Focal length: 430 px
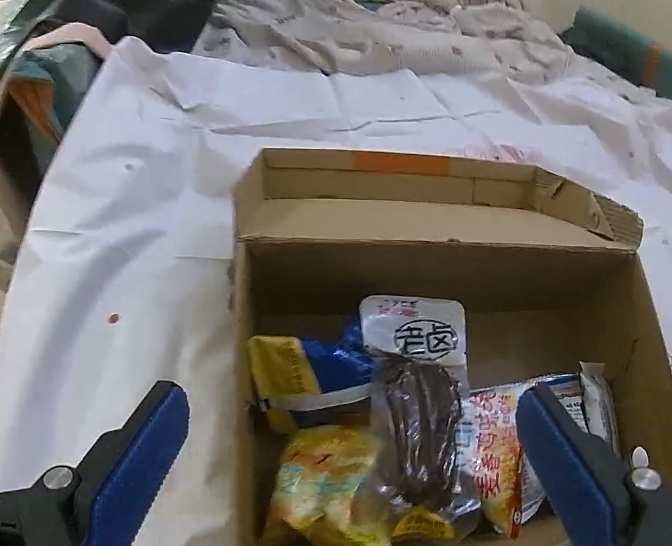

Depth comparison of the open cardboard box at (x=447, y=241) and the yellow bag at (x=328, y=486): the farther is the open cardboard box.
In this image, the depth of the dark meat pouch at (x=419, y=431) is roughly 0.23 m.
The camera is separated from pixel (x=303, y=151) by 0.40 m.
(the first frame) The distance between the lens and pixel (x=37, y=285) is 0.32 m.
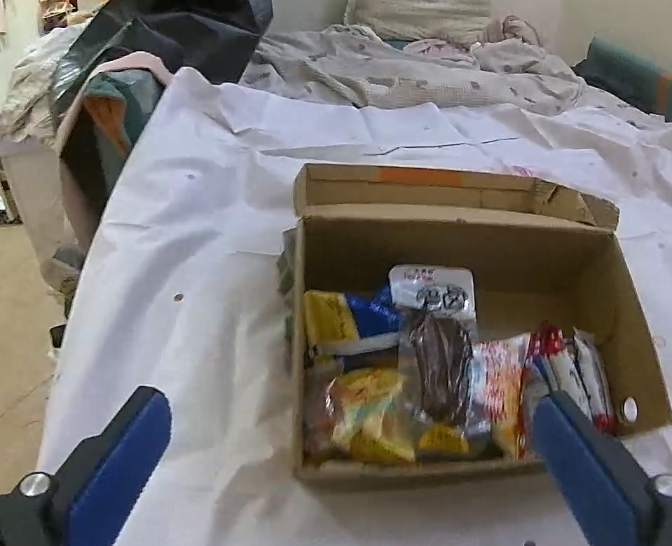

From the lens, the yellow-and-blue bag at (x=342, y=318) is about 0.32 m away.
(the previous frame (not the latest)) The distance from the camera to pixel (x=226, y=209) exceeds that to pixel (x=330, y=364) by 0.23 m.
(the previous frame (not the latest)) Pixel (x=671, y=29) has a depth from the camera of 0.91 m.
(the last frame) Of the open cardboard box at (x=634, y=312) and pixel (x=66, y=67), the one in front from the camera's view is the open cardboard box at (x=634, y=312).
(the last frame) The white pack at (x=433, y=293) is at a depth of 0.34 m.
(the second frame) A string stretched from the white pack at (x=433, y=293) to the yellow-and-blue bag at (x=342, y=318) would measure 0.08 m.
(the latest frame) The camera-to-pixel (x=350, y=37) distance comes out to 1.25 m.
